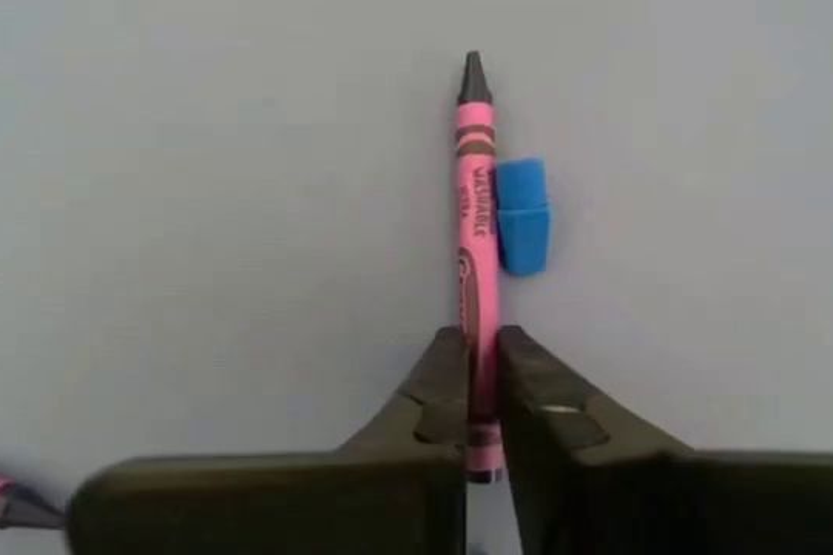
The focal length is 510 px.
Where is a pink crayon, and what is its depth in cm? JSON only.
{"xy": [474, 117], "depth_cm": 9.3}
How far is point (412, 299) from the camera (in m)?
0.098
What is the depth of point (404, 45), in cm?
10.0
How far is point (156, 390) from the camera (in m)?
0.094
